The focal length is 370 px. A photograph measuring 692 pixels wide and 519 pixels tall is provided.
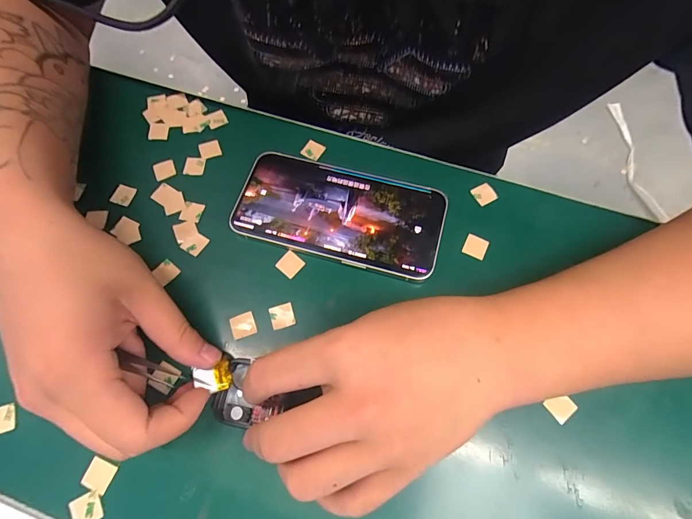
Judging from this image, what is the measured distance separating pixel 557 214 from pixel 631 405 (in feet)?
0.420

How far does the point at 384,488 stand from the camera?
0.168 meters

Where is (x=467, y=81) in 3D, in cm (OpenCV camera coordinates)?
(7.6, -11.1, 22.9)

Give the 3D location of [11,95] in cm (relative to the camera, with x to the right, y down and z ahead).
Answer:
(-19.9, -9.8, 21.7)

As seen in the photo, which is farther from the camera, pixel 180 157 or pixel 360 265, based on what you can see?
pixel 180 157

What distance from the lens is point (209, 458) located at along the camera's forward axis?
8.37 inches

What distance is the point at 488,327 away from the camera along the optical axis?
0.182m

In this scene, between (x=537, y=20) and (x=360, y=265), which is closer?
(x=537, y=20)

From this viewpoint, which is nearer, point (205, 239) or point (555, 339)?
point (555, 339)

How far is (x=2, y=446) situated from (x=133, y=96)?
267mm

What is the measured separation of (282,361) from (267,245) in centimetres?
10.8

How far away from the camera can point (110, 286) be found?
0.593 ft

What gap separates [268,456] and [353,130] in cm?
26.6

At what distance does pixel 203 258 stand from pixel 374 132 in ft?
0.597

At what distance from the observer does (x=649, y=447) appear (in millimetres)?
211

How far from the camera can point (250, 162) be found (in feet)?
0.911

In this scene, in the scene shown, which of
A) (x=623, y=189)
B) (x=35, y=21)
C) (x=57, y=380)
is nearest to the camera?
(x=57, y=380)

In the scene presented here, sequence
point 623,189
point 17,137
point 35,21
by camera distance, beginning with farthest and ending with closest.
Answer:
point 623,189 > point 35,21 > point 17,137

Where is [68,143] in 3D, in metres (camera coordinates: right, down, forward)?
(-0.183, -0.076, 0.240)

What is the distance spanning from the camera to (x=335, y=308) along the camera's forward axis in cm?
24.2

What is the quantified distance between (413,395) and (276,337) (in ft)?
0.348

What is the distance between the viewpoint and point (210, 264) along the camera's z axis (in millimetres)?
255

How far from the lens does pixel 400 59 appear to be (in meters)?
0.245
